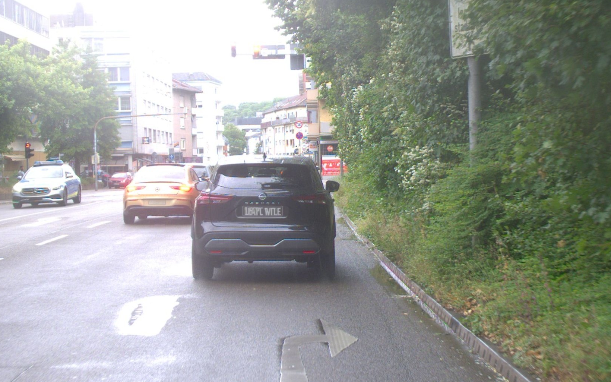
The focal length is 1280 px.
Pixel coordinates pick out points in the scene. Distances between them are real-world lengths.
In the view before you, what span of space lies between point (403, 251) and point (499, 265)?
18.7ft

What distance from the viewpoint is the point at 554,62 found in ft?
23.7

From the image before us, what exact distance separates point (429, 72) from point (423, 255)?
2291 mm

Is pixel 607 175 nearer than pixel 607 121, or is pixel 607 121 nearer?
pixel 607 175

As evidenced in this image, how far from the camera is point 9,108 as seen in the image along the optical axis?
200 ft

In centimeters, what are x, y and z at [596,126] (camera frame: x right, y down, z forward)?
(206, -46, 901)

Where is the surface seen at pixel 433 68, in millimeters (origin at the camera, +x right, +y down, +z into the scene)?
(1360, -1297, 13559)

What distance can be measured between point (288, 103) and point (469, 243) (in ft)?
10.8

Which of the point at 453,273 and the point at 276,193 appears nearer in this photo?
the point at 453,273

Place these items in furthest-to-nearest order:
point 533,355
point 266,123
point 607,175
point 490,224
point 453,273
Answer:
point 266,123
point 453,273
point 490,224
point 533,355
point 607,175

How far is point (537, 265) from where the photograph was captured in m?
11.0

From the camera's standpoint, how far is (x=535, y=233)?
474 inches

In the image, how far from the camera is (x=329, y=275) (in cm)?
1509

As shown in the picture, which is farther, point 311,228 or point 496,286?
point 311,228

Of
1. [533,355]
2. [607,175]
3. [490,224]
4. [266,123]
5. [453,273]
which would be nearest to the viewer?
[607,175]

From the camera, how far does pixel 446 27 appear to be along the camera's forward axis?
13.1m

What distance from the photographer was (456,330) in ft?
38.4

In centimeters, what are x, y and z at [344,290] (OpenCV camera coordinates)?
(46, 117, 1512)

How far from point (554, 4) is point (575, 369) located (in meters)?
2.24

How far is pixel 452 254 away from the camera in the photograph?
515 inches

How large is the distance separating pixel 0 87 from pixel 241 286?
4809 centimetres

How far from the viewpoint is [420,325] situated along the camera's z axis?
12.0 metres

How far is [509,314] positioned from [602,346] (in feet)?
8.35
